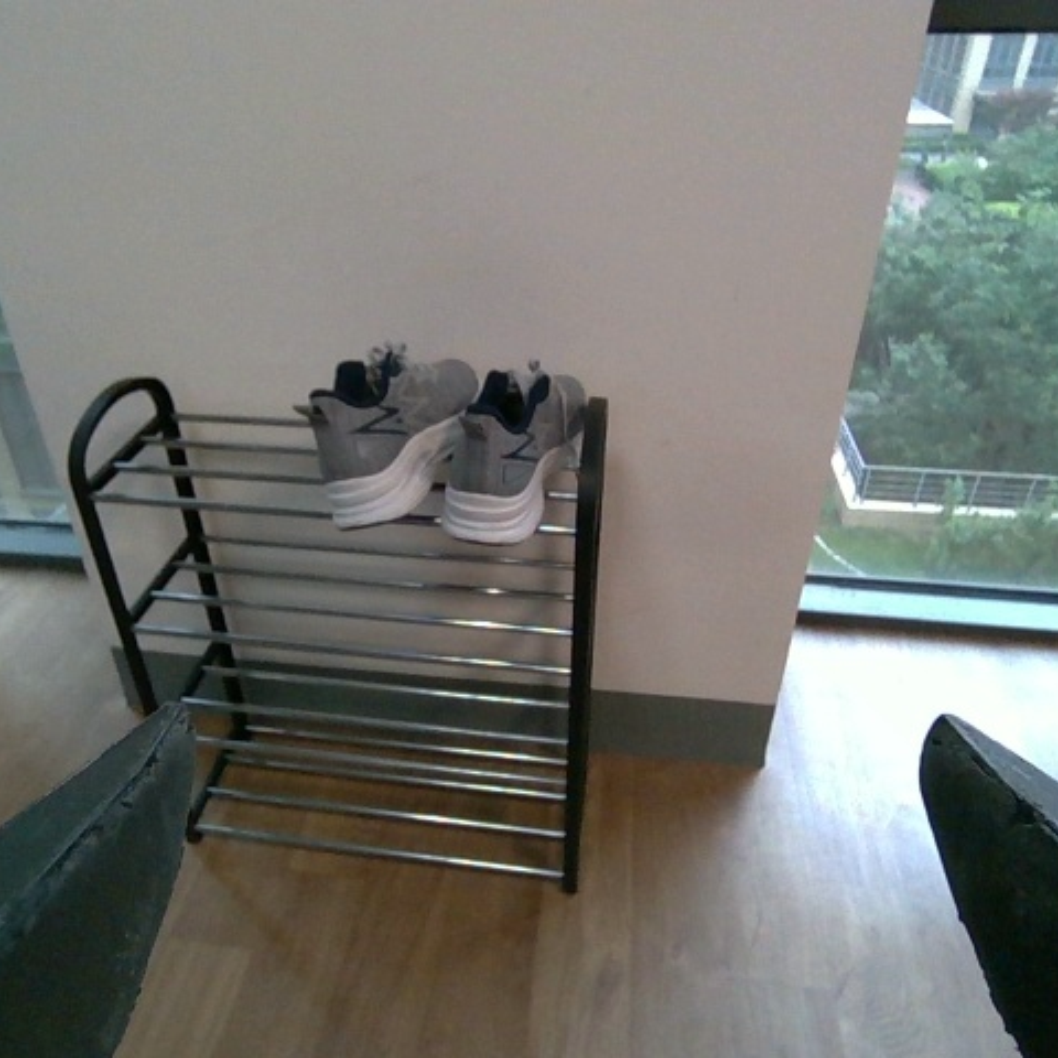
The estimated length of the sneaker located at column 523, row 419 is 152mm.
